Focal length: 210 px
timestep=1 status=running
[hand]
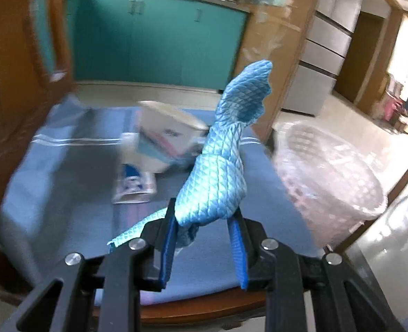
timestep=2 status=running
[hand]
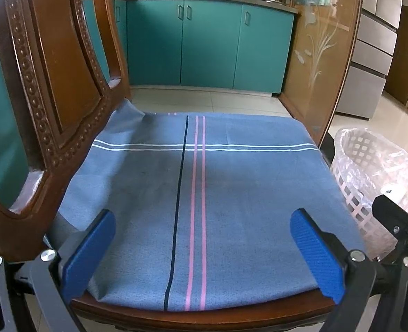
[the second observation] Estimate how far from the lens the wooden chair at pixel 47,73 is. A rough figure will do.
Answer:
approx. 0.2 m
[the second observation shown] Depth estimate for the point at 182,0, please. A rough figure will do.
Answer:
approx. 1.2 m
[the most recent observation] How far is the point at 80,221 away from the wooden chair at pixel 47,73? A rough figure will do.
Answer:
approx. 0.2 m
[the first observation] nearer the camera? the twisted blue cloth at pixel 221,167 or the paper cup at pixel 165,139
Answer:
the twisted blue cloth
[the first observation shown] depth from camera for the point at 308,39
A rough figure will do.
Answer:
approx. 1.4 m
